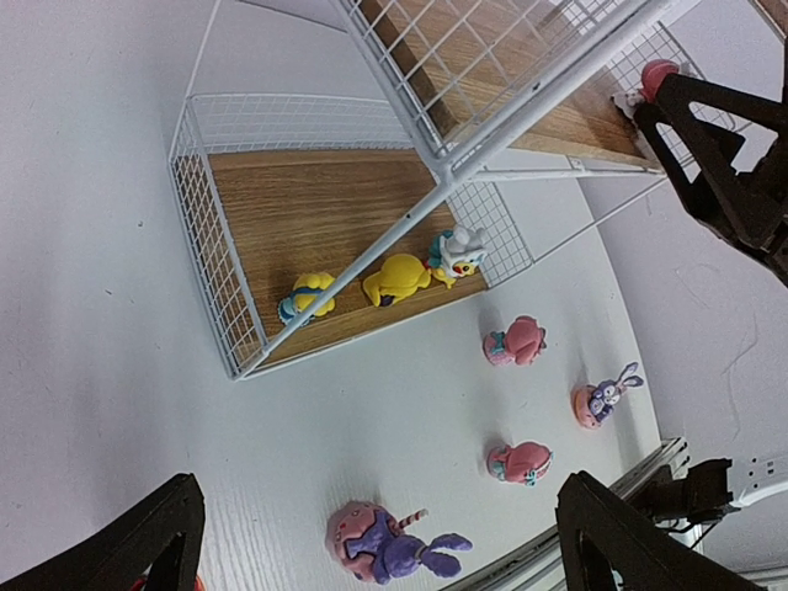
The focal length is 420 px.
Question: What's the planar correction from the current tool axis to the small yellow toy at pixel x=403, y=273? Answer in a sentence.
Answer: Aligning the claw with the small yellow toy at pixel x=403, y=273 in the end effector's frame takes 1 inch to the right and 2 inches down.

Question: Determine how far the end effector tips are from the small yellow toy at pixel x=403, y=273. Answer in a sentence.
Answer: Measured at the fingertips, my distance to the small yellow toy at pixel x=403, y=273 is 10 inches.

